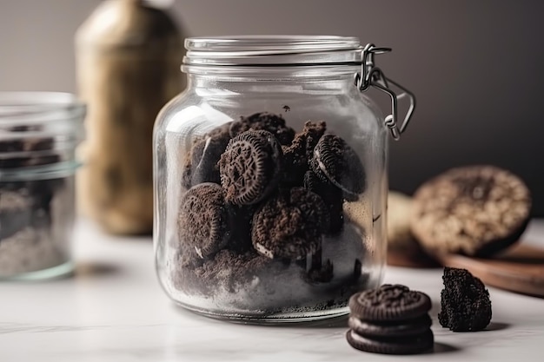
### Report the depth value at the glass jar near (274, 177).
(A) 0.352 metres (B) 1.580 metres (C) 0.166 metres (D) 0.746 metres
(D) 0.746 metres

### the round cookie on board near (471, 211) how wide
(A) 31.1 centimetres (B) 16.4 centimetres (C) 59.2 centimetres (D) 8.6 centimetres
(D) 8.6 centimetres

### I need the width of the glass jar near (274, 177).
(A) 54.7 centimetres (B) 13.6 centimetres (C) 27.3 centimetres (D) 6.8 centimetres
(B) 13.6 centimetres

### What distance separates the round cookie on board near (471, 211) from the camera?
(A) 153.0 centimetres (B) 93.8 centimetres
(B) 93.8 centimetres

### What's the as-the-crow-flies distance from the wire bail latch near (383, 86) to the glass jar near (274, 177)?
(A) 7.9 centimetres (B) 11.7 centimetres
(B) 11.7 centimetres

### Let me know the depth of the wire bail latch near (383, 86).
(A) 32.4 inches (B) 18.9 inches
(A) 32.4 inches

